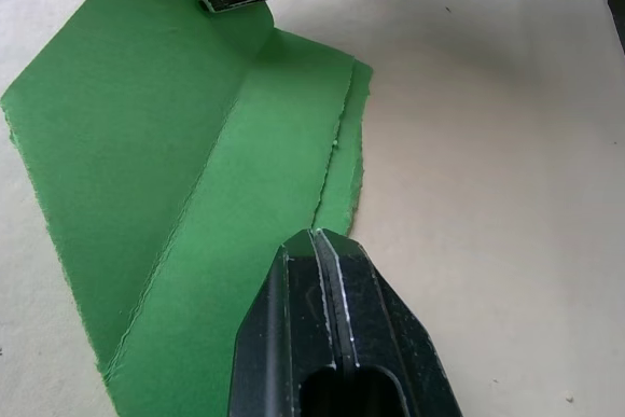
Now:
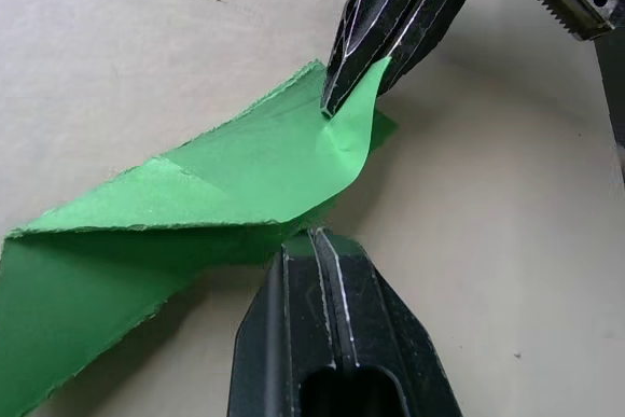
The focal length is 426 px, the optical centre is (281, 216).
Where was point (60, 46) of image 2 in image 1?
[37, 50]
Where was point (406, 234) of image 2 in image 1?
[435, 258]
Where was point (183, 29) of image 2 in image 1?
hidden
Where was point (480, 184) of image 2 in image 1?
[512, 199]
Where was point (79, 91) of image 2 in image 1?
hidden
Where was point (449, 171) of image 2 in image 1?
[478, 185]
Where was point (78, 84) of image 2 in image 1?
hidden
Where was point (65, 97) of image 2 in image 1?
hidden
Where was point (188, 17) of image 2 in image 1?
hidden
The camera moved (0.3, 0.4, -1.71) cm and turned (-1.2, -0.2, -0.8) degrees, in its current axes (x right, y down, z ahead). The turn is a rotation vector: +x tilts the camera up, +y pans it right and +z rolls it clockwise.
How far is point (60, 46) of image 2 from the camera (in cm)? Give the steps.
In image 1: (37, 50)
Lens distortion: small
With the camera's turn undone = (37, 50) rotated by (1.2, 0.2, 0.8) degrees = (39, 37)
Parallax in x = 39 - 60 = -21 px
Pixels from centre = 39 - 281 = -242 px
Depth = (focal length * move right - pixels from centre * move ahead) / parallax = (426 * 0.3 - (-242) * (-1.71)) / (-21) = (127.8 - 413.82) / (-21) = -286.02 / (-21) = 13.6 cm
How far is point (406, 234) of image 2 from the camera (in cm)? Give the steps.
In image 1: (435, 258)
Lens distortion: small
With the camera's turn undone = (435, 258) rotated by (1.2, 0.2, 0.8) degrees = (436, 251)
Parallax in x = 436 - 406 = 30 px
Pixels from centre = 436 - 281 = 155 px
Depth = (focal length * move right - pixels from centre * move ahead) / parallax = (426 * 0.3 - 155 * (-1.71)) / 30 = (127.8 - (-265.05)) / 30 = 392.85 / 30 = 13.1 cm
